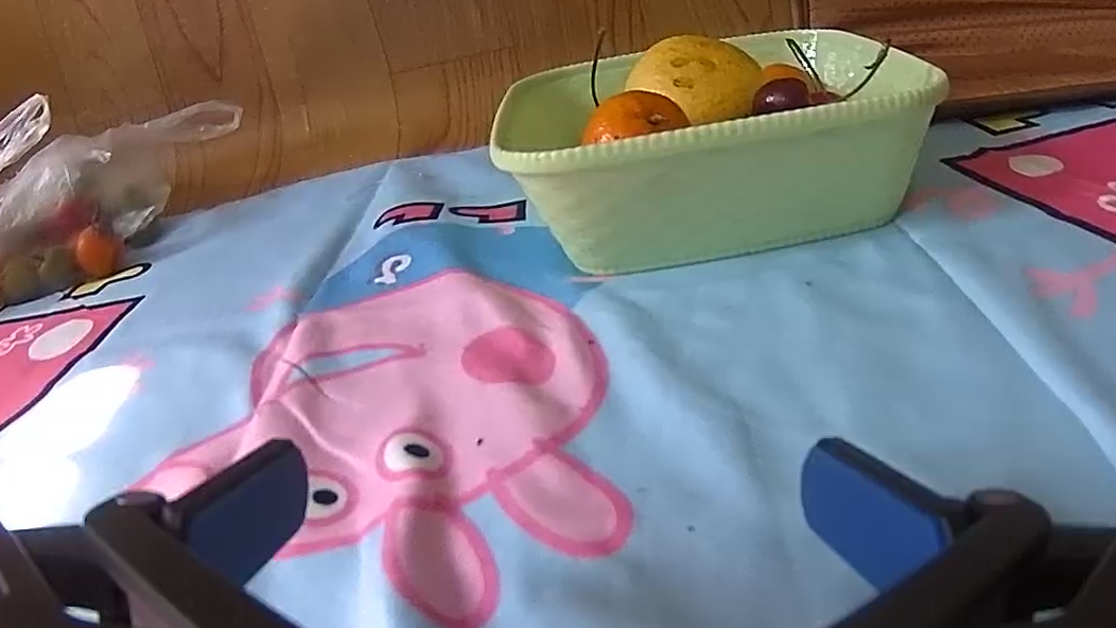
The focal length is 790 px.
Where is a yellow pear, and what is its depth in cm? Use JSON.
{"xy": [695, 76], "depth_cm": 31.8}
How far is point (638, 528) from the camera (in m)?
0.176
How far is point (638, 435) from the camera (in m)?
0.207
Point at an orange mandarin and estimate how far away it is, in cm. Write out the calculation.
Location: (631, 119)
Edge pixels: (588, 123), (677, 104)
Apparent span = √((677 − 588)² + (123 − 104)²) = 91 px
True span ≈ 3.3 cm
Depth = focal length × true span ÷ apparent span = 790 × 3.3 ÷ 91 = 28.6 cm
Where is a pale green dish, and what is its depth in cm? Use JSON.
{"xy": [721, 161], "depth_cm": 25.7}
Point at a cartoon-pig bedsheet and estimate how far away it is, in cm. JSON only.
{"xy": [716, 352], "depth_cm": 23.4}
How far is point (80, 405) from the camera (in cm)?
27.5
